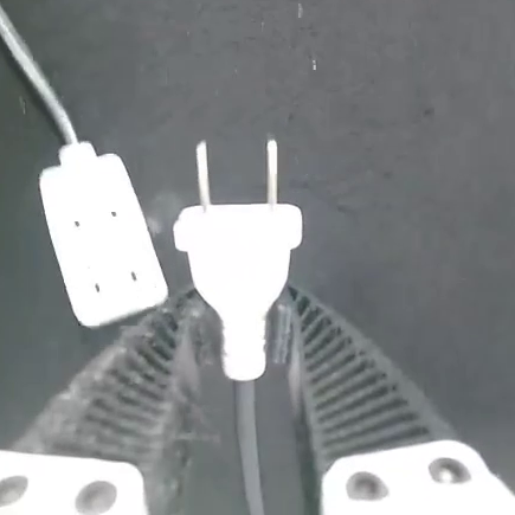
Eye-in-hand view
When the white outlet socket block seen at (100, 237) and the white two-prong plug are slid together sideways, which edge of the white two-prong plug makes contact, left or right? left
To crop away whatever lies beyond the white two-prong plug, on the side opposite the white outlet socket block seen at (100, 237), which edge of the image would you trim, right or left? right
With equal real widths, which would appear wider in the image: the white outlet socket block seen at (100, 237) or the white two-prong plug? the white two-prong plug
Would it be accurate to say the white outlet socket block seen at (100, 237) is farther from the camera than the white two-prong plug? yes
